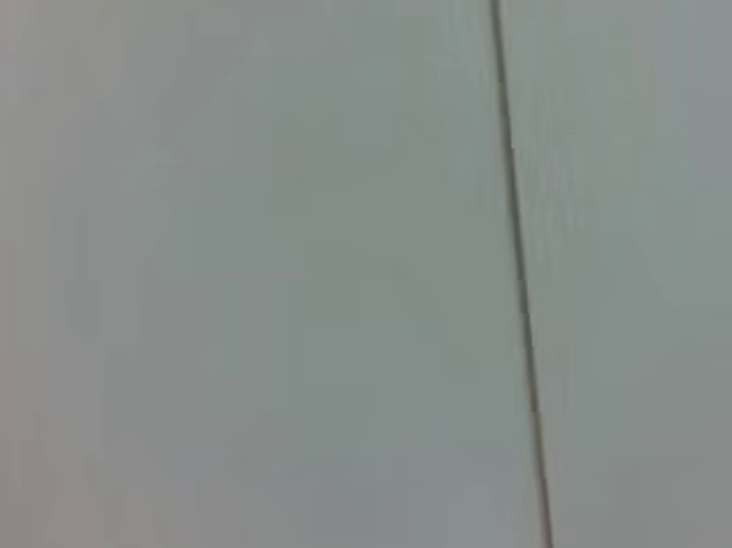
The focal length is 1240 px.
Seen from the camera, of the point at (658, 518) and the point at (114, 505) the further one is the point at (114, 505).
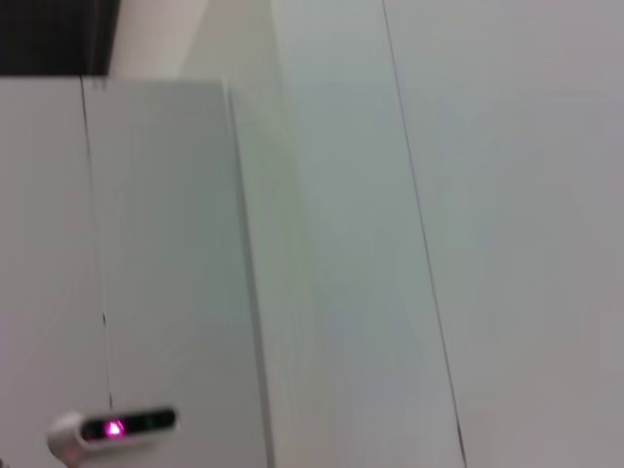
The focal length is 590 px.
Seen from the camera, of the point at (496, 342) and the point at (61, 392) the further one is the point at (61, 392).
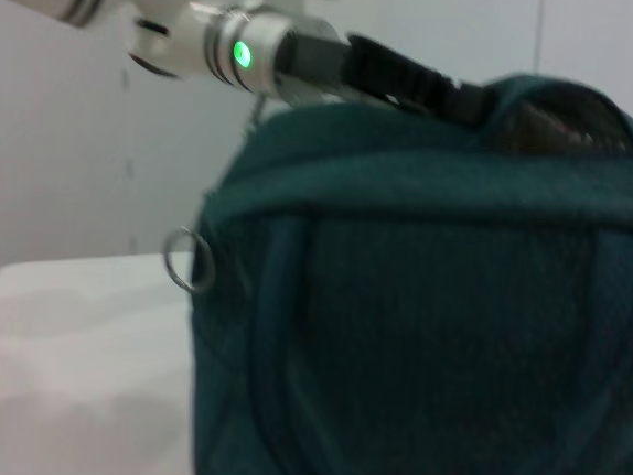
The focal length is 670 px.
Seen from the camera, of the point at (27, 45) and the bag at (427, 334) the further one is the point at (27, 45).
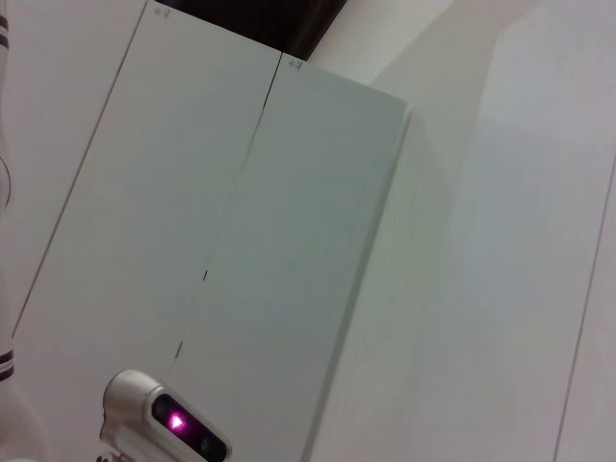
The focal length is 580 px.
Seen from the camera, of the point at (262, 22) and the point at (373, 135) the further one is the point at (262, 22).
